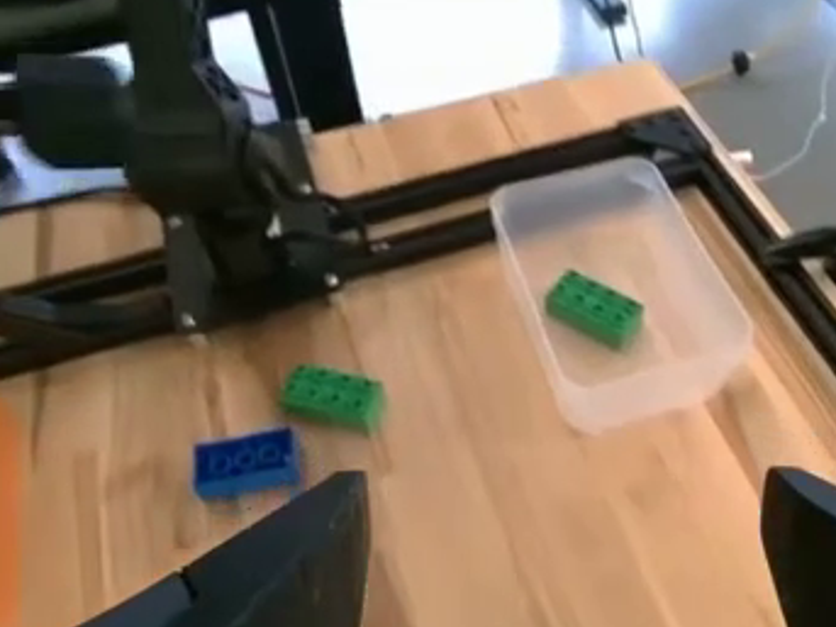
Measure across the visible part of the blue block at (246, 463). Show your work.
Real size ≈ 6.7 cm
Opposite edges: (193, 474), (299, 454)
Size in the image = √((299 - 193)² + (474 - 454)²) = 108 px
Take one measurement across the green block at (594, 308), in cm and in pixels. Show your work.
Real size ≈ 6.9 cm
Opposite edges: (553, 288), (638, 331)
Size in the image = √((638 - 553)² + (331 - 288)²) = 95 px
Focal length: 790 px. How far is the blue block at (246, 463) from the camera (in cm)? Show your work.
Depth = focal length · real size / size in the image = 790 · 6.7 / 108 = 49.0 cm
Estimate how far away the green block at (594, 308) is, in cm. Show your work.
Depth = focal length · real size / size in the image = 790 · 6.9 / 95 = 57.4 cm
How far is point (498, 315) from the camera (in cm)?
59.5
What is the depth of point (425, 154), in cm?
70.1
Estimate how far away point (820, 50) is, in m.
2.305
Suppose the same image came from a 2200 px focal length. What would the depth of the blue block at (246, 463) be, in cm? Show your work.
Depth = focal length · real size / size in the image = 2200 · 6.7 / 108 = 136.5 cm
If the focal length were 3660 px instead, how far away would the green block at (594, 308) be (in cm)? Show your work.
Depth = focal length · real size / size in the image = 3660 · 6.9 / 95 = 265.8 cm
